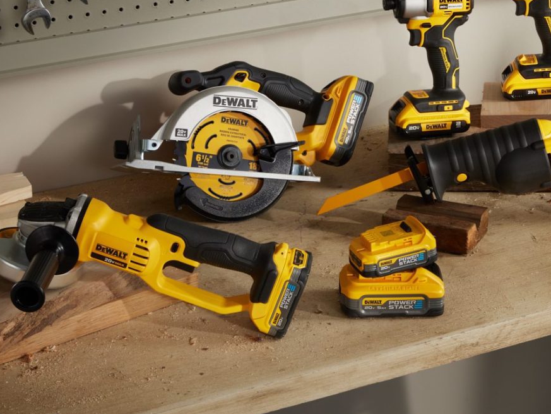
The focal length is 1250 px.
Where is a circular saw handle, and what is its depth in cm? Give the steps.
Location: (248, 79)
Edges: (171, 74), (317, 92)
Size in the image = √((317 - 171)² + (92 - 74)²) = 147 px
Physical size ≈ 19.0 cm
Depth = focal length · physical size / size in the image = 1250 · 19.0 / 147 = 161.6 cm
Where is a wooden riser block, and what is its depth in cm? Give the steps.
Location: (444, 222)
Edges: (387, 210), (485, 232)
Size in the image = √((485 - 387)² + (232 - 210)²) = 100 px
Physical size ≈ 12.2 cm
Depth = focal length · physical size / size in the image = 1250 · 12.2 / 100 = 152.5 cm
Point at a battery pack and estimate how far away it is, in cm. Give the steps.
Location: (392, 292)
Edges: (339, 294), (443, 291)
Size in the image = √((443 - 339)² + (294 - 291)²) = 104 px
Physical size ≈ 11.7 cm
Depth = focal length · physical size / size in the image = 1250 · 11.7 / 104 = 140.6 cm
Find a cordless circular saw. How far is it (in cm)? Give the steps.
Location: (248, 137)
Edges: (122, 164), (367, 105)
Size in the image = √((367 - 122)² + (164 - 105)²) = 252 px
Physical size ≈ 32.1 cm
Depth = focal length · physical size / size in the image = 1250 · 32.1 / 252 = 159.2 cm
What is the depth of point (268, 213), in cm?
163.8
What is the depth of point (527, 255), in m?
1.518
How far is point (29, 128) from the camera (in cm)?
169.4
